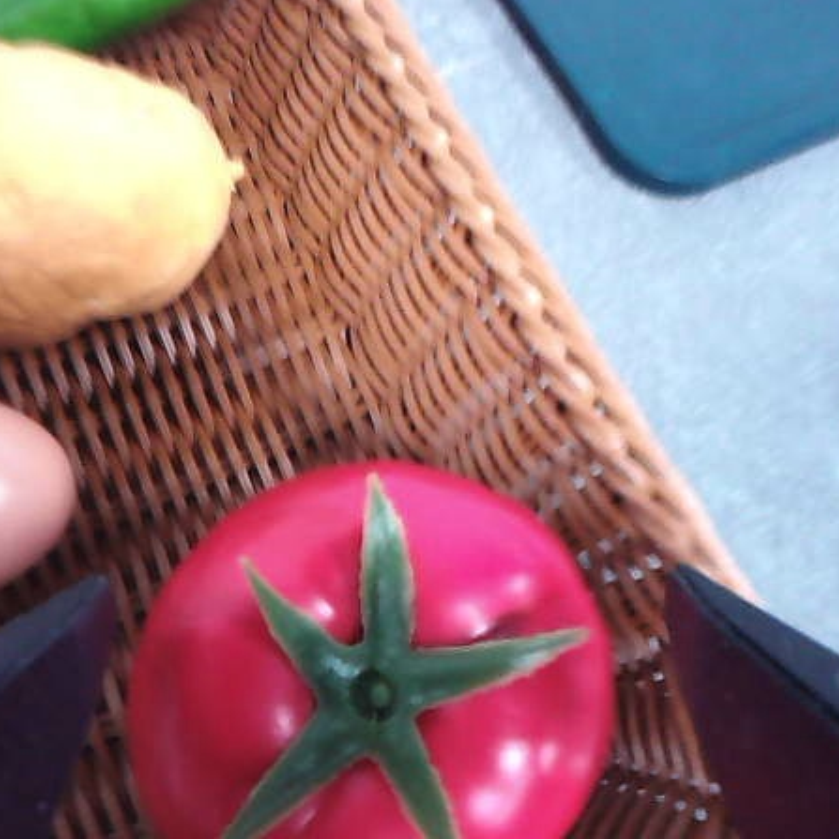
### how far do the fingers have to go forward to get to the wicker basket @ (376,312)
3.8 inches.

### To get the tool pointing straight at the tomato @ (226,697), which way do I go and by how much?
Left: 1.0 inches and down: 0.6 inches.

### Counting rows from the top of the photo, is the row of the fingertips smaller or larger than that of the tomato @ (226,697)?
Smaller.

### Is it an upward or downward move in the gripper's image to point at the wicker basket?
Up.

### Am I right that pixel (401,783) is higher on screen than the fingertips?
No.

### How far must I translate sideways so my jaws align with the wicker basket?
Left: 0.2 inches.

